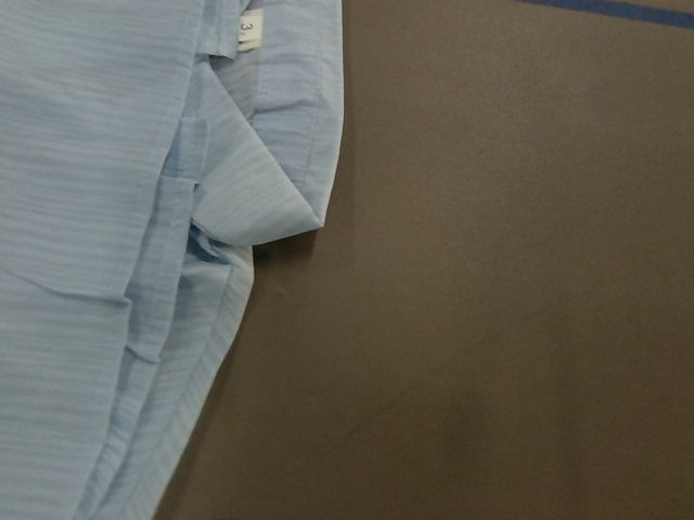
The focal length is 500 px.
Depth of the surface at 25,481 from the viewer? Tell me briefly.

Close to 0.194 metres.

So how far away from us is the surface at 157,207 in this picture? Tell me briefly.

The depth is 0.221 metres.

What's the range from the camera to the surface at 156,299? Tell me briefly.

Somewhere near 0.212 metres.

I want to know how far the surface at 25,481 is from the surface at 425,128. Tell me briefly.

About 0.228 metres.

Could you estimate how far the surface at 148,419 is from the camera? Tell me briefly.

Close to 0.203 metres.

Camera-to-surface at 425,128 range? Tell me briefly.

Around 0.245 metres.

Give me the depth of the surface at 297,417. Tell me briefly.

About 0.206 metres.

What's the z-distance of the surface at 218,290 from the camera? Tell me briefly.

The surface at 218,290 sits about 0.215 metres away.

